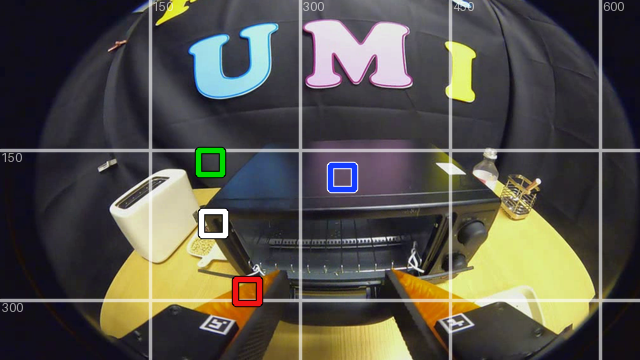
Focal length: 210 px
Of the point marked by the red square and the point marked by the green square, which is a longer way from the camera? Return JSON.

{"value": "point marked by the green square"}

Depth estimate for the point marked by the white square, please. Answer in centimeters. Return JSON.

{"value_cm": 19.6}

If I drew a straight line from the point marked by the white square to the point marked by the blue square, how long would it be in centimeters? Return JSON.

{"value_cm": 15.5}

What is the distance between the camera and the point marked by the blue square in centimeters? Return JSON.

{"value_cm": 23.6}

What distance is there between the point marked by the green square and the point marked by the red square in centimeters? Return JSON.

{"value_cm": 76.9}

